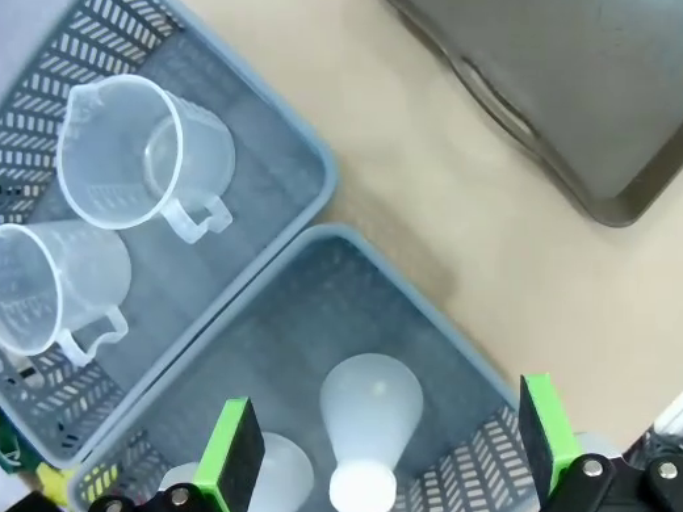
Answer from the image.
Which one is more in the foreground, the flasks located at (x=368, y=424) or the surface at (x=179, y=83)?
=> The flasks located at (x=368, y=424)
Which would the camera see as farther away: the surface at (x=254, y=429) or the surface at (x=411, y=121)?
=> The surface at (x=411, y=121)
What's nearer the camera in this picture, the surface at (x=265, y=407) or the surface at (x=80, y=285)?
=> The surface at (x=80, y=285)
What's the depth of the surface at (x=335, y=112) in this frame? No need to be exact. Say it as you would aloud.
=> Thirty-seven centimetres
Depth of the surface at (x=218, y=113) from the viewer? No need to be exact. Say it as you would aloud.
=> Thirty-seven centimetres
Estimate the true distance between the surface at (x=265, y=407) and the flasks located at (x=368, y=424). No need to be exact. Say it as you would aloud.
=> Thirteen centimetres
